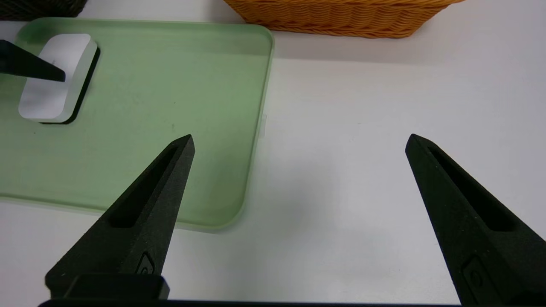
From the viewpoint of this photo, the point at 244,228 is 28.6 cm away.
From the viewpoint of this photo, the point at 21,46 is 40.5 cm away.
From the viewpoint of this photo, the point at 204,24 is 38.3 cm away.
From the viewpoint of this photo, the point at 301,136 is 31.9 cm away.
From the viewpoint of this photo, the point at 62,100 is 33.0 cm away.
From the viewpoint of this photo, the point at 396,197 is 28.4 cm away.
The estimated distance from the point at 184,61 to the point at 21,46 is 25.6 cm.
